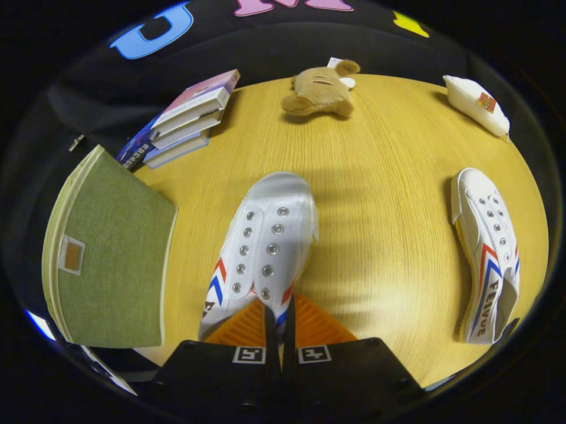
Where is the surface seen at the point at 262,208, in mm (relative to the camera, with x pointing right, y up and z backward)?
(-18, 3, -162)

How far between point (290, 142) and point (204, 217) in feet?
0.60

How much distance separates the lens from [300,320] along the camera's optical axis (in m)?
0.10

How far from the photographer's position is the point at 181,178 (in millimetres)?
324

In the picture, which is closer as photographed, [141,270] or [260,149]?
[141,270]

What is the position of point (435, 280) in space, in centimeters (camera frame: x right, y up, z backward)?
(15.7, -7.8, -14.0)

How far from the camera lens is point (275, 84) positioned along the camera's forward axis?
44.9 cm

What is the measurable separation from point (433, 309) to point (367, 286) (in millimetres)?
85

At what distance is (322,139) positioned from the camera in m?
0.27

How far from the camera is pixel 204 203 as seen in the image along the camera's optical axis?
10.74 inches

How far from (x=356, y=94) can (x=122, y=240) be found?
505 mm

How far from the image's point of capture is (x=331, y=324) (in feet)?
0.30

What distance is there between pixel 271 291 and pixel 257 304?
0.050 feet

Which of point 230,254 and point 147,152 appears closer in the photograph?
point 230,254

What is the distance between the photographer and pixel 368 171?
0.22 m

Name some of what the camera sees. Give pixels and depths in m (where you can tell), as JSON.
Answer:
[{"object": "table", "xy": [383, 194], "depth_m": 0.203}, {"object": "storage box", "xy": [111, 258]}, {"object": "packet", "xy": [477, 106]}]

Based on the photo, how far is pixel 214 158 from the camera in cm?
32.1

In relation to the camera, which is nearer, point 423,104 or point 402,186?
point 402,186
